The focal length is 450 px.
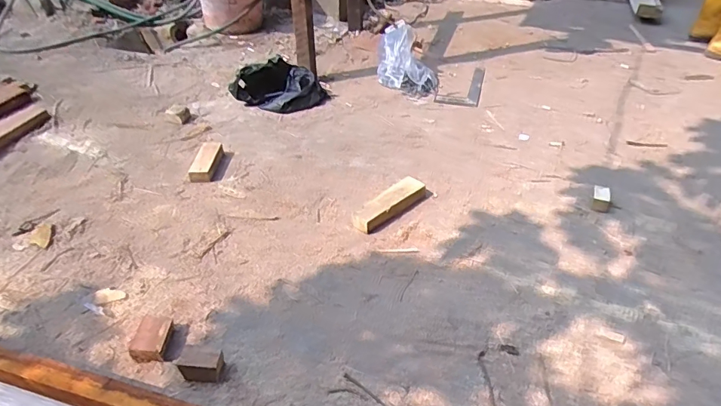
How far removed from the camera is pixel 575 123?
4.807ft

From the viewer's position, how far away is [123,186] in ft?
3.864

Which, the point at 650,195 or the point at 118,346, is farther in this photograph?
the point at 650,195

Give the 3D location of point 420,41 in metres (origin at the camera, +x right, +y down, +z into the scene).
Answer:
(0.264, -0.714, 1.987)

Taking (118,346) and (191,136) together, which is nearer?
(118,346)

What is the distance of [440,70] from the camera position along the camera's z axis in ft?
5.850

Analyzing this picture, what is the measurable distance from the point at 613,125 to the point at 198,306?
1346mm

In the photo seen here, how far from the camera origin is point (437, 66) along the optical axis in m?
1.809

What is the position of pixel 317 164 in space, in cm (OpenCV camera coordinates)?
(-12.3, -11.0, 128.0)

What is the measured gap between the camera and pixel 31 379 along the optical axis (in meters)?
0.687

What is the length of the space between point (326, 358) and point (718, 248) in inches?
36.69

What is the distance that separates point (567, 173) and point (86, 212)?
1.259 metres

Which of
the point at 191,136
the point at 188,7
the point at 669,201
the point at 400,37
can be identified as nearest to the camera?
the point at 669,201

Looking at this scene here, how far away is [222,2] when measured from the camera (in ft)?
6.211

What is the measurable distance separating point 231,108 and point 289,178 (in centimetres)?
46.4

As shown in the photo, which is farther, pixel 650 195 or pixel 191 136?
pixel 191 136

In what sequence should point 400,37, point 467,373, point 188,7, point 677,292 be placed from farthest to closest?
point 188,7 > point 400,37 > point 677,292 > point 467,373

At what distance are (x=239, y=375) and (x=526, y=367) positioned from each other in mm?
521

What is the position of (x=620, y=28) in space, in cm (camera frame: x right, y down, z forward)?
(118.4, -79.6, 205.4)

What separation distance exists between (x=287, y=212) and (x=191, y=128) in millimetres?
514

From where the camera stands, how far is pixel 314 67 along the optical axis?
1.693m

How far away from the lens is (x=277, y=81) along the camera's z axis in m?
1.566

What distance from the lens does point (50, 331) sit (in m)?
0.848
